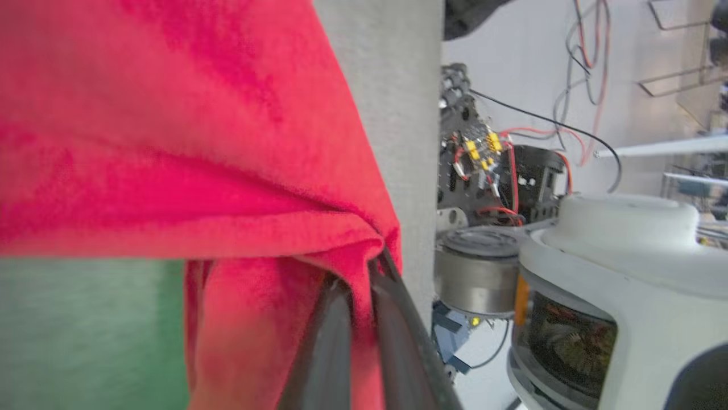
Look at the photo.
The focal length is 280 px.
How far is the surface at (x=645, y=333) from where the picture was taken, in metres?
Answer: 0.18
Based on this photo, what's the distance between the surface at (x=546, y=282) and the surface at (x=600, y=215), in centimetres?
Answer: 7
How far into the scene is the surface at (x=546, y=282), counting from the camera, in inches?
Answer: 10
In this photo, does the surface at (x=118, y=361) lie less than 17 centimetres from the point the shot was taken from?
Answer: Yes
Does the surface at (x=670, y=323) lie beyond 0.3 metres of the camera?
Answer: No
